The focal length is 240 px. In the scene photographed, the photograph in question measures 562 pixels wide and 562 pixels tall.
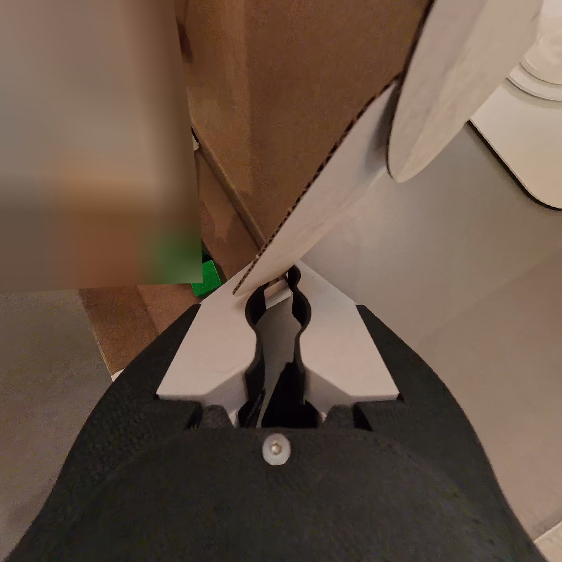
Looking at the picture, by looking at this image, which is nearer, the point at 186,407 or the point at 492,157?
the point at 186,407

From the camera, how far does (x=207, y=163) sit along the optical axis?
205 millimetres

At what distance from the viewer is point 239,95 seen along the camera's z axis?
11.4cm

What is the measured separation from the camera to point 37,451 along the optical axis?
0.563ft

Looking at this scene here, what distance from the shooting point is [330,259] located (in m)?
0.183

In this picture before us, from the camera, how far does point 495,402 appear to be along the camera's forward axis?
0.510 ft

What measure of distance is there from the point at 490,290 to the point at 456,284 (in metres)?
0.023

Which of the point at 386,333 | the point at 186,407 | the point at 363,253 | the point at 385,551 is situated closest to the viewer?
the point at 385,551

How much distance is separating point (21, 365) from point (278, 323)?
7.89 inches

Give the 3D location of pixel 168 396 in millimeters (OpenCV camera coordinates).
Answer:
(-29, 30, 63)

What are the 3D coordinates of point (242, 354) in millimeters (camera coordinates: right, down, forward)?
(-12, 23, 74)

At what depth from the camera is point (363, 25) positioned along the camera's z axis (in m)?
0.071

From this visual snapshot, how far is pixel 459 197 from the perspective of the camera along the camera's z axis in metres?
0.184

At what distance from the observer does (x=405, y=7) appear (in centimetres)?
6.3

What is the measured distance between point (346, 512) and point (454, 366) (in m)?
0.160

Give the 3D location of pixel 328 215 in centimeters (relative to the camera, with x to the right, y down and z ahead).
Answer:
(1.4, -1.9, 6.9)

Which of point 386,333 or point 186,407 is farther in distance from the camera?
point 386,333

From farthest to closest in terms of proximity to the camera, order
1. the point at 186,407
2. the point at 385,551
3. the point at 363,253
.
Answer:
the point at 363,253 → the point at 186,407 → the point at 385,551

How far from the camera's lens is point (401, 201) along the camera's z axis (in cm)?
18.7

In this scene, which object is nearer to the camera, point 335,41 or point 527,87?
point 335,41

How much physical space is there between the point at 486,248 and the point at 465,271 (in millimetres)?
23

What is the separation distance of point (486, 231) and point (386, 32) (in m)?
0.167

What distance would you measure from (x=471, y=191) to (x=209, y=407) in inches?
8.91
